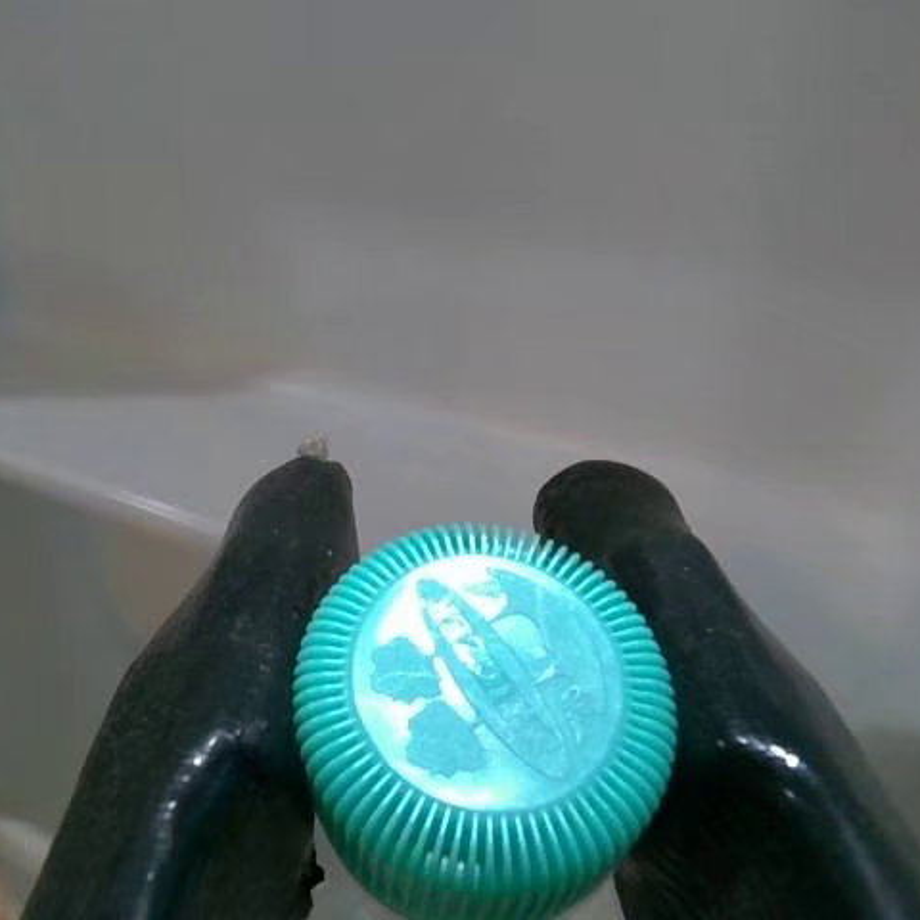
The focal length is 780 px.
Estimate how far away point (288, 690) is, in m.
0.06
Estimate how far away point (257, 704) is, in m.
0.06
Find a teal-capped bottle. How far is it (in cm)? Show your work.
Pixel: (485, 713)
Opposite edges: (296, 722), (675, 722)
Span in pixels = 675 − 296 = 379 px
Real span ≈ 3.0 cm
Distance = focal length × real span / span in pixels = 780 × 3.0 / 379 = 6.2 cm
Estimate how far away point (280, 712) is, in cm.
6.0
